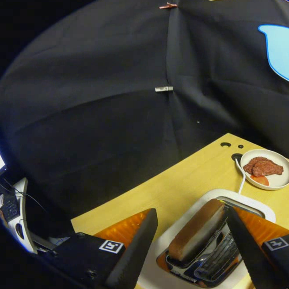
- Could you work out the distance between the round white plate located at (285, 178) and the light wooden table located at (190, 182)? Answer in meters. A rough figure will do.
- 0.33 meters
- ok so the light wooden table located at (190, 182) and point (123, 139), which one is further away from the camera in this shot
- point (123, 139)
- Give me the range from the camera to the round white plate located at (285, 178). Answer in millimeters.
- 290 millimeters
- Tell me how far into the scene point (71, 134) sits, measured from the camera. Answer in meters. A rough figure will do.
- 0.64 meters
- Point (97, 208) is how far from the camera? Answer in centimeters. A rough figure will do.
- 38 centimeters
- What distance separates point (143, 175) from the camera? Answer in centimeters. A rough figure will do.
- 92 centimeters
